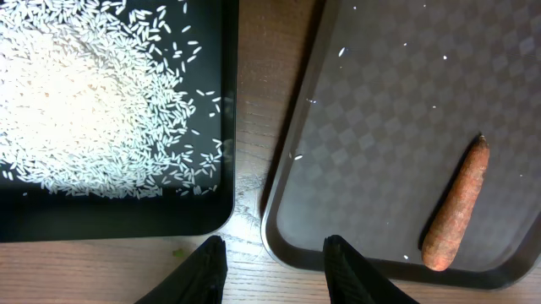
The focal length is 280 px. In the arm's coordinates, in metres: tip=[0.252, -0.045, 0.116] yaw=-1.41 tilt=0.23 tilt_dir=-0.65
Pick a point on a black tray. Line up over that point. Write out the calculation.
Black tray: pixel (42, 216)
Where the gripper would land: (244, 147)
Gap right in the picture ≈ -0.144 m
Gap up in the picture ≈ -0.042 m
Picture right, in the arm's axes = (cos(yaw), sin(yaw)) = (cos(-1.41), sin(-1.41)) = (0.160, -0.987)
Picture up, in the arm's axes = (-sin(yaw), cos(yaw)) = (0.987, 0.160)
Move = gap right × picture right + gap up × picture up = -0.144 × (0.160, -0.987) + (-0.042) × (0.987, 0.160) = (-0.064, 0.135) m
Target = tip + move = (0.252, -0.045) + (-0.064, 0.135) = (0.188, 0.090) m
Distance to move = √((-0.064)² + 0.135²) = 0.149 m
Lined up already (within 0.02 m)? 0.149 ≥ 0.02, so no
